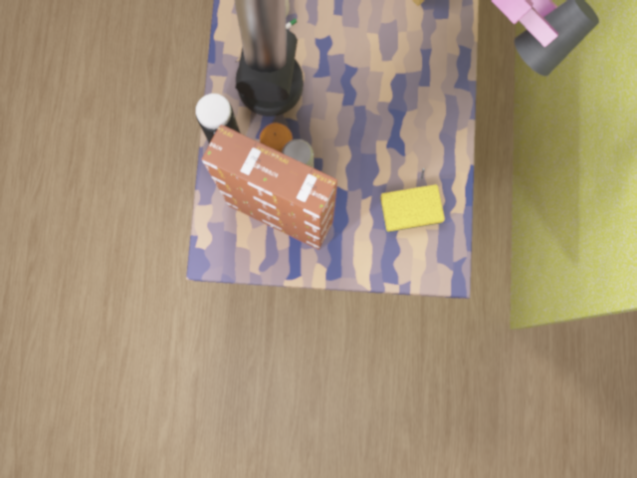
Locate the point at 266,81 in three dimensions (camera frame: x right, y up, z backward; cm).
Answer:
(-8.8, 26.6, -118.3)

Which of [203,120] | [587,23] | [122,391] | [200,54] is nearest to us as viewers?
[587,23]

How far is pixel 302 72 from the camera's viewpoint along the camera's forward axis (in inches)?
51.49

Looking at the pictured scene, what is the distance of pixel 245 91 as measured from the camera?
4.067 feet

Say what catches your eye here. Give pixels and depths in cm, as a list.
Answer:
- box (272, 186): 98.7 cm
- jar (215, 115): 116.6 cm

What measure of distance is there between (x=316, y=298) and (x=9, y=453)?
90.7cm

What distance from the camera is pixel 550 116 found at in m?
1.68

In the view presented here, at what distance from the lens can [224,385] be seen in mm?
1886

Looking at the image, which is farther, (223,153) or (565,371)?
(565,371)

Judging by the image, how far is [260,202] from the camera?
1.10 metres

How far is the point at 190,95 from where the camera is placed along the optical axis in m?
2.03

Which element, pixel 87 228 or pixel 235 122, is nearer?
pixel 235 122

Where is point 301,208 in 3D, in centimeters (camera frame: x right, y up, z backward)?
(-2.5, 4.3, -99.5)

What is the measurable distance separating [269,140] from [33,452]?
115.7 cm

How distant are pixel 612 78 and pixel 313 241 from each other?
645 mm

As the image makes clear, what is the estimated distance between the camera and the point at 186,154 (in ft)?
6.55

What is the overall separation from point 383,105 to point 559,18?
1.411ft

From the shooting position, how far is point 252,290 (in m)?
1.93
